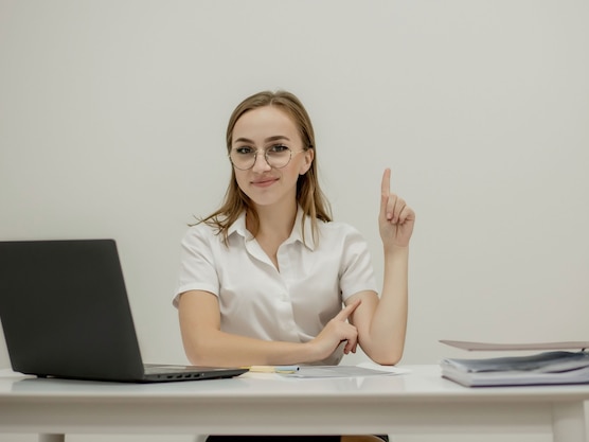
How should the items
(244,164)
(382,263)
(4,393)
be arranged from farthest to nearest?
(382,263), (244,164), (4,393)

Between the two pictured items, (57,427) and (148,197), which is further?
(148,197)

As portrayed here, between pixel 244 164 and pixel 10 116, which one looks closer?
pixel 244 164

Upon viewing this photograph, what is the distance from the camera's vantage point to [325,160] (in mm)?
3126

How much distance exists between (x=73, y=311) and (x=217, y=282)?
0.85 m

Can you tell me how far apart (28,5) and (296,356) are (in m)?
2.32

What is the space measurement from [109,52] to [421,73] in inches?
51.2

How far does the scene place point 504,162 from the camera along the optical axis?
10.1 feet

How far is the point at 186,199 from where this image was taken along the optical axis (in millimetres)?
3189

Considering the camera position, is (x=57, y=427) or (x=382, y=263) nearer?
(x=57, y=427)

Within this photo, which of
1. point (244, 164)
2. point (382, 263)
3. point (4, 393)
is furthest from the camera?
point (382, 263)

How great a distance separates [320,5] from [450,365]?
85.7 inches

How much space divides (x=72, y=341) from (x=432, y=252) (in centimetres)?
202

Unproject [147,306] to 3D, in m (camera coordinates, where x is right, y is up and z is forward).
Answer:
(-0.60, -0.35, 3.17)

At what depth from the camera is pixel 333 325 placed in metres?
1.74

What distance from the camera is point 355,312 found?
6.75ft

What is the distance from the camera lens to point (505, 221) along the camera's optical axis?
3.08 metres

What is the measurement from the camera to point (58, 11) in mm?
3305

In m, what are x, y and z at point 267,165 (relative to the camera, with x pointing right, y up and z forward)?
(-0.07, 0.14, 2.04)

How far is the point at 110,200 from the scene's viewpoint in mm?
3214

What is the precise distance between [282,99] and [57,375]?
1.12 m

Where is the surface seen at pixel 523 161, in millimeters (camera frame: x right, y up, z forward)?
(914, 236, 3084)

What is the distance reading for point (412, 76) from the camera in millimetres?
3121
